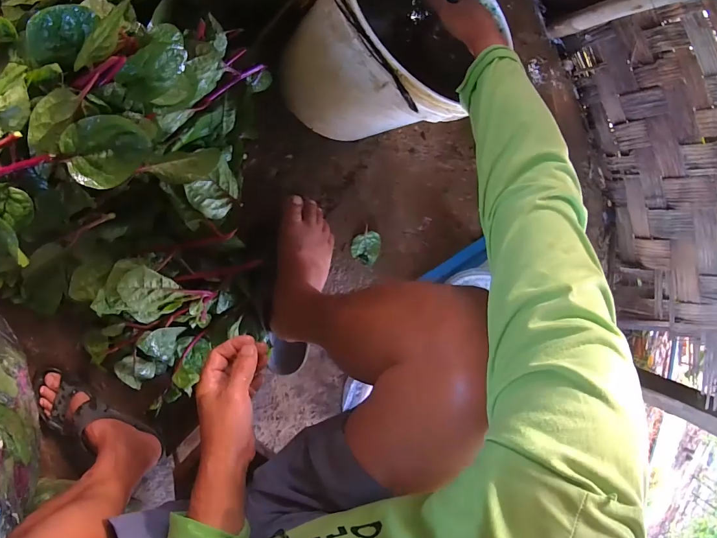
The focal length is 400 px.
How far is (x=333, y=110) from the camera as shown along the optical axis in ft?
2.019

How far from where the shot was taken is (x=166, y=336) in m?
0.602

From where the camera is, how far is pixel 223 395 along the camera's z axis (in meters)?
0.376

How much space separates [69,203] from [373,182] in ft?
1.802

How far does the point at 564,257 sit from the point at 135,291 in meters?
0.540

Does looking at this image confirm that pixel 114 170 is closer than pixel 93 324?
Yes

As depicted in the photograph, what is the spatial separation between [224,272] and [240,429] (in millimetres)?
302

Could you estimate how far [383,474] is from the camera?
1.219 feet

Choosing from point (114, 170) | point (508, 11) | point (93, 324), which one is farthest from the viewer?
point (508, 11)

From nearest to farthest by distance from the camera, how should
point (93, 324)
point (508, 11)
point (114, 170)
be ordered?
point (114, 170) → point (93, 324) → point (508, 11)

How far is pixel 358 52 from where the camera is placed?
1.454 ft

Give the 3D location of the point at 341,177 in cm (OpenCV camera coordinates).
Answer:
(-3.0, -17.1, 73.5)

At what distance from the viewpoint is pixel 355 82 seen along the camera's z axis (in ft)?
1.644

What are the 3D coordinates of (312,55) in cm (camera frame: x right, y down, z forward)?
(-6.0, -33.4, 55.9)

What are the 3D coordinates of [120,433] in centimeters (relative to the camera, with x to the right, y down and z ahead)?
(-38.6, 27.6, 53.5)

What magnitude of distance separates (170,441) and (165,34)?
68.7 centimetres

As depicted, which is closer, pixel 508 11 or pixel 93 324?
pixel 93 324

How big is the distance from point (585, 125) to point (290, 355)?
1.299 m

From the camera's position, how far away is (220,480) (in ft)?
1.126

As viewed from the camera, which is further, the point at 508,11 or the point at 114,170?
the point at 508,11

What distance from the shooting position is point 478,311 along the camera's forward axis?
0.325 meters

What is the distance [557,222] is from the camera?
0.894ft

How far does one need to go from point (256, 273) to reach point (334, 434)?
0.311 metres
